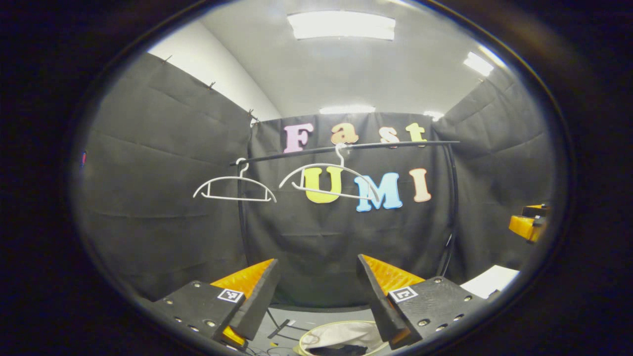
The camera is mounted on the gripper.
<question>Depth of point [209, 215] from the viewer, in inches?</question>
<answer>About 34.1 inches.</answer>
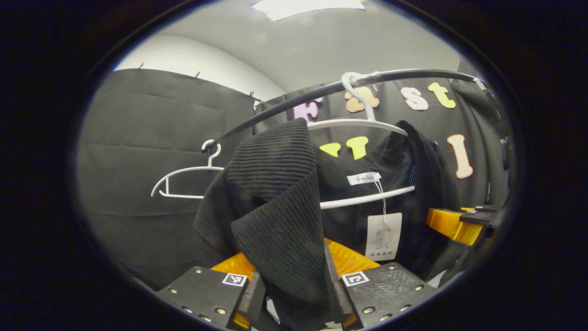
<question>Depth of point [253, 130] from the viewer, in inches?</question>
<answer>About 48.7 inches.</answer>
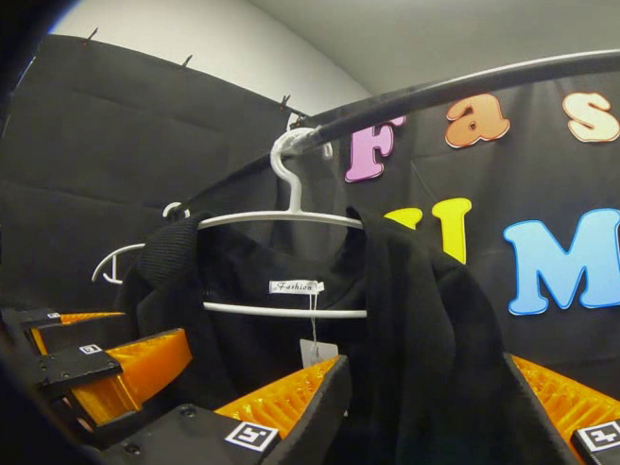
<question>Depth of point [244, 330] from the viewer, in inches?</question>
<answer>About 11.5 inches.</answer>
